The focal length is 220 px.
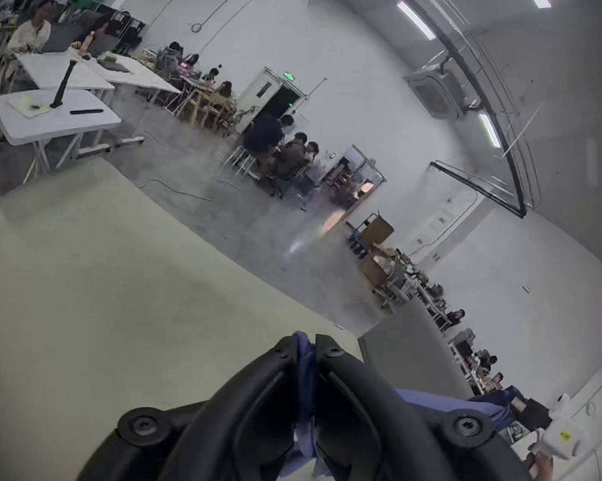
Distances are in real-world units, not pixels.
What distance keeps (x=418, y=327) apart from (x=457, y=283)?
21.668 feet

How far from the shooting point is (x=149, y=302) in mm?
617

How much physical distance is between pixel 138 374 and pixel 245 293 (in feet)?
2.084

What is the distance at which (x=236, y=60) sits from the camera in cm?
468.4

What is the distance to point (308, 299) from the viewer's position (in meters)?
2.442

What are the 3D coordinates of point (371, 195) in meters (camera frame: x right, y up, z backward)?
(2.341, 1.493, -6.976)

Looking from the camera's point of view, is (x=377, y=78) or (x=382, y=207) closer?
(x=377, y=78)

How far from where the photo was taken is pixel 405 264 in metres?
4.399

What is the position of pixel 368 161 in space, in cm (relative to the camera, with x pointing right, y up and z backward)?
(212.0, 248.6, -640.3)

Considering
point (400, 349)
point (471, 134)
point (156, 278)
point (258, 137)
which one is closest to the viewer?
point (156, 278)

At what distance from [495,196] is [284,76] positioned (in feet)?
20.956

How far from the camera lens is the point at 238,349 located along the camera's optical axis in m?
0.757

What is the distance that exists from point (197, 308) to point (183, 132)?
3639mm

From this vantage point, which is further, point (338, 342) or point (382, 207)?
point (382, 207)

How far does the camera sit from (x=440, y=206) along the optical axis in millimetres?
7246

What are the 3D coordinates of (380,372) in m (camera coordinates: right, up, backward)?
(0.479, -0.796, -1.118)

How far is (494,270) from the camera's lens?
5030mm

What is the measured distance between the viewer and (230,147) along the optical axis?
4449mm

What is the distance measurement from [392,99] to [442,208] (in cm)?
440.8

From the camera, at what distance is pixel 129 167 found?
1.654 meters

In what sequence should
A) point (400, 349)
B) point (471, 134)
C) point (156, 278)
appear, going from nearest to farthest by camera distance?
point (156, 278), point (400, 349), point (471, 134)

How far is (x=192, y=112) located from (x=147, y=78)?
2420 mm

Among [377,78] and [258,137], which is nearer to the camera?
[258,137]
